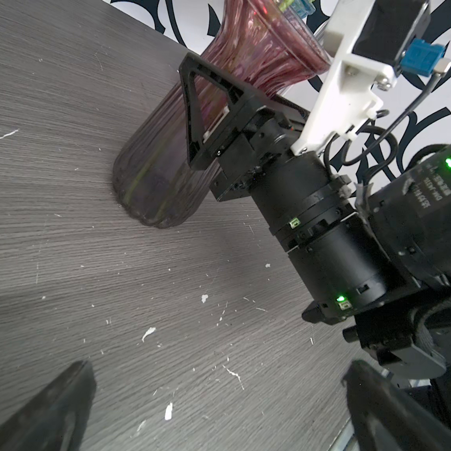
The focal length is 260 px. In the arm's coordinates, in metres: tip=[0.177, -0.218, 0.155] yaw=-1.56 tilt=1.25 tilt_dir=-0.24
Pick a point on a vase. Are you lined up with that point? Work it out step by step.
Vase: at (263, 46)
Going straight down, the gripper lands at: (86, 424)
Offset right in the image ≈ 0.003 m
Offset up in the image ≈ 0.182 m
Image right, in the arm's axes = (cos(yaw), sin(yaw)) = (cos(-1.56), sin(-1.56)) = (0.011, -1.000)
Image up, in the arm's axes = (-sin(yaw), cos(yaw)) = (1.000, 0.011)
Move = offset right × image right + offset up × image up = 0.003 × (0.011, -1.000) + 0.182 × (1.000, 0.011) = (0.182, -0.001) m
Target = tip + move = (0.177, -0.218) + (0.182, -0.001) = (0.359, -0.219) m
Distance to move = √(0.182² + (-0.001)²) = 0.182 m
Lined up (within 0.02 m)? 0.182 ≥ 0.02, so no
